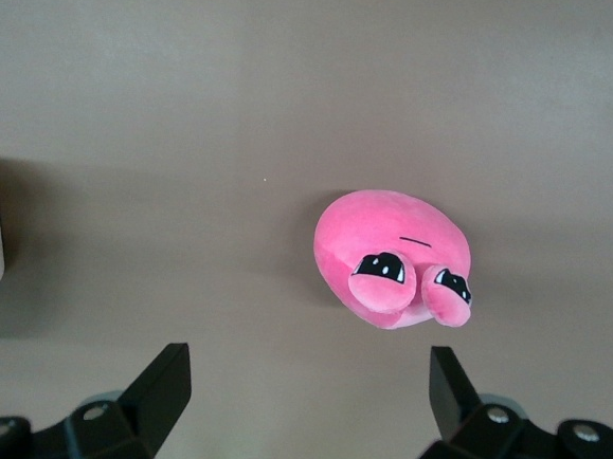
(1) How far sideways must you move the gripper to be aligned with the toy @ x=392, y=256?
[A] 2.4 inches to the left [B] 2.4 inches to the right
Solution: [B] 2.4 inches to the right
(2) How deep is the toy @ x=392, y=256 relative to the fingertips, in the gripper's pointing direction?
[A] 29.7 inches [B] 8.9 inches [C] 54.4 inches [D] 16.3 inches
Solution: [B] 8.9 inches
